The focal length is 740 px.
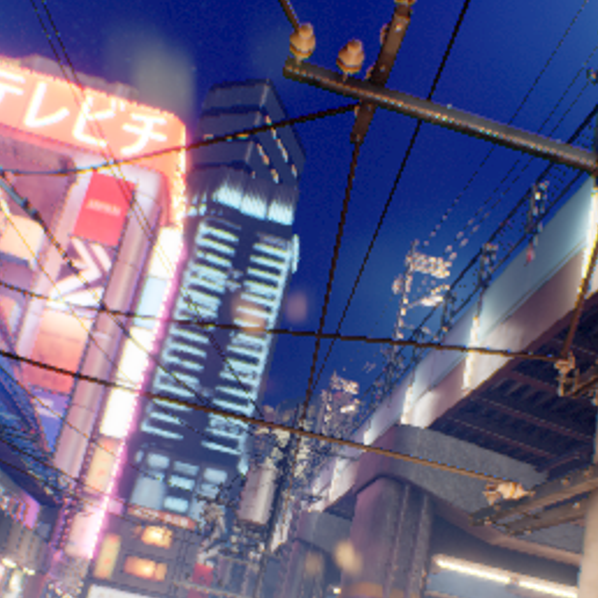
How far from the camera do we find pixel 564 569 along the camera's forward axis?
764 inches

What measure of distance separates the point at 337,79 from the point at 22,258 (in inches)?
1613

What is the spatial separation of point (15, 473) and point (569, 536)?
20.2 metres

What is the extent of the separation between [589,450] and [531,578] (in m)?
4.94

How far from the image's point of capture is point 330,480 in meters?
31.7

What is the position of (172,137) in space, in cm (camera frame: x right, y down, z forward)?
(-770, -923, 4878)

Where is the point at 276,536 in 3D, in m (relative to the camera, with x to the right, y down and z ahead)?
(-1.40, 15.72, 46.48)

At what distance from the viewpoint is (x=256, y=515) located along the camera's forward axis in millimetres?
19075

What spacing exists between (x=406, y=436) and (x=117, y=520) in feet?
162

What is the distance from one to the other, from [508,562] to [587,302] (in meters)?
10.0

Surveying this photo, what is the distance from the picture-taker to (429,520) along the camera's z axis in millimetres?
18537

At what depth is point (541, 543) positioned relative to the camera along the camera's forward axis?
18170 millimetres

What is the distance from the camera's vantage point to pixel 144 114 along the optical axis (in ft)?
161

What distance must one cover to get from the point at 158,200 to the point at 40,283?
884 cm

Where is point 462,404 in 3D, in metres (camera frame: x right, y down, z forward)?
(3.85, 2.57, 17.18)

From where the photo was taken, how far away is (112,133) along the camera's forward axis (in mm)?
48044

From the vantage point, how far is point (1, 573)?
2849cm
